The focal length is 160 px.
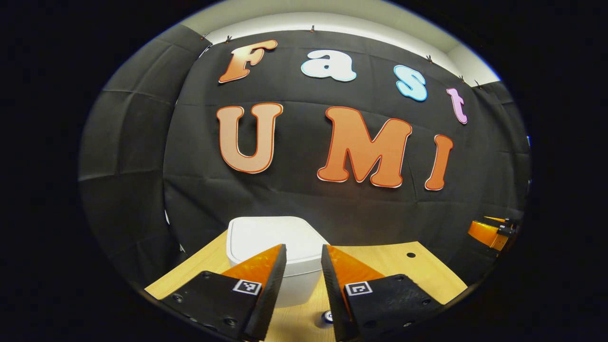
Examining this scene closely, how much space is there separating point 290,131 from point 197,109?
1.629 feet

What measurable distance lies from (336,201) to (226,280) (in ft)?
1.901

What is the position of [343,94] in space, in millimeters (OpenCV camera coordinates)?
(151, -367, 505)

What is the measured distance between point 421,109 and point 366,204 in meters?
0.569

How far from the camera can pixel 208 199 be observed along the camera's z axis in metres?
0.655

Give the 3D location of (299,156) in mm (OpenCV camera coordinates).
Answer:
(-23, -84, 570)

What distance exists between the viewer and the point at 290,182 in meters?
0.603

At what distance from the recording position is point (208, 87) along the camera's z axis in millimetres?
521

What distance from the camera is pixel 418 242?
669 mm

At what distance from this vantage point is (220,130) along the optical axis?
57.3 centimetres

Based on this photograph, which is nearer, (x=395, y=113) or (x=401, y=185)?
(x=395, y=113)

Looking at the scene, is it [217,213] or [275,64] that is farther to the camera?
[217,213]

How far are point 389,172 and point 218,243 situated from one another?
88.9 cm

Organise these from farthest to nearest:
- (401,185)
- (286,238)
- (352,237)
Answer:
(352,237) → (401,185) → (286,238)

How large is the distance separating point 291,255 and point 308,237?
86 millimetres

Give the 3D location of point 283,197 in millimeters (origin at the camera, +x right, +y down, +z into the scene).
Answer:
(-91, 102, 636)

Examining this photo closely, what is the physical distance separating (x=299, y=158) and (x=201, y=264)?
656mm

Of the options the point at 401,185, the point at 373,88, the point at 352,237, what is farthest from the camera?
the point at 352,237

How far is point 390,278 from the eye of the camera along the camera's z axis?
0.066m

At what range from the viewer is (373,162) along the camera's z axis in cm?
54.8

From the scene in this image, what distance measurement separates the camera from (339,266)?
0.317ft

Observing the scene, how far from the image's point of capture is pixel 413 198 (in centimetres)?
59.1
